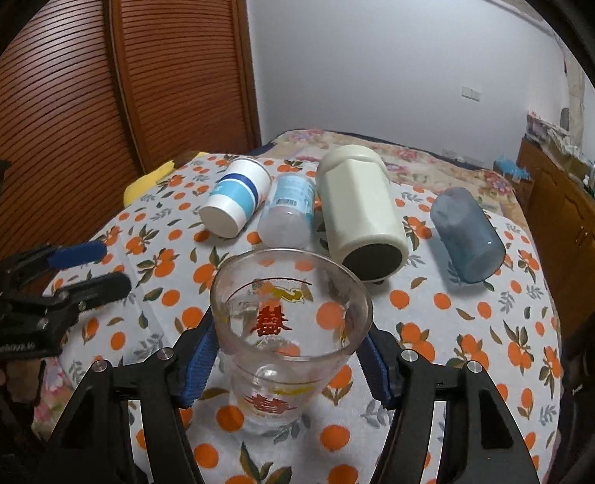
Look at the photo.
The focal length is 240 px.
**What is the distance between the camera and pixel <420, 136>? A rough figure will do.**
about 6 feet

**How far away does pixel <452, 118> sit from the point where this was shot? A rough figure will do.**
about 5 feet

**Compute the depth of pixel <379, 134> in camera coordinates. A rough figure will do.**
about 6 feet

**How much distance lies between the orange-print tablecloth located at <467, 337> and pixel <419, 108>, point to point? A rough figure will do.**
about 7 feet

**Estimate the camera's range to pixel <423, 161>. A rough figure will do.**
about 4 feet

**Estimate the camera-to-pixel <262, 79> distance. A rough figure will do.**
about 6 feet

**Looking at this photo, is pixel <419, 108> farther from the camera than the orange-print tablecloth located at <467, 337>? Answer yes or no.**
yes

